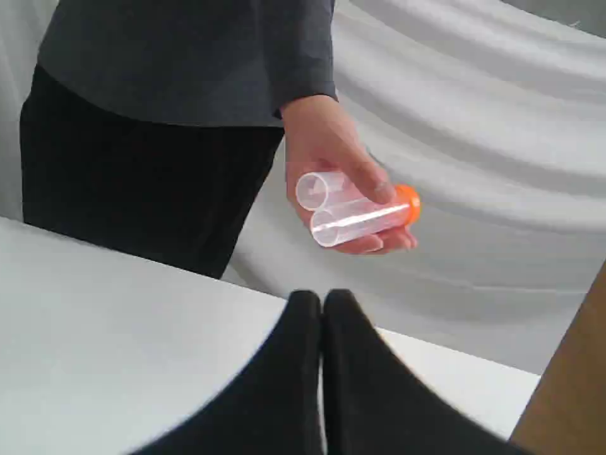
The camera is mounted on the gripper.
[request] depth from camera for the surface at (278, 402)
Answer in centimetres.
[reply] approximately 7.5 centimetres
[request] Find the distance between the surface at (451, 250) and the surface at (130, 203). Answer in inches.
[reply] approximately 30.9 inches
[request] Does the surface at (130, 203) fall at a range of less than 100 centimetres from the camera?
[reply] yep
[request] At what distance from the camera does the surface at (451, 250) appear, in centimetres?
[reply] approximately 127.5 centimetres
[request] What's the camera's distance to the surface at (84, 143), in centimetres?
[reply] approximately 68.9 centimetres
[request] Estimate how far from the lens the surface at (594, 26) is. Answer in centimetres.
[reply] approximately 278.3 centimetres
